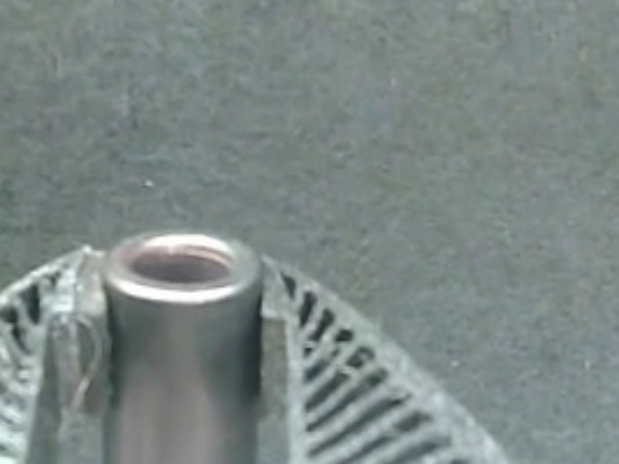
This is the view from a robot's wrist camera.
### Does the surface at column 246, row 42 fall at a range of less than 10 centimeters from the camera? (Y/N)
N

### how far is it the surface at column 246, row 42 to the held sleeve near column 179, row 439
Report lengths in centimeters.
About 12.2 centimeters

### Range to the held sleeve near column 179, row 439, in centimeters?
About 12.7 centimeters

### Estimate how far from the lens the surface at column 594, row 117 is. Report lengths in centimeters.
About 22.0 centimeters

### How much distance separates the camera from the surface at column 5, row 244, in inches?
About 8.9 inches

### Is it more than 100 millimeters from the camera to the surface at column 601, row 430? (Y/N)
Y

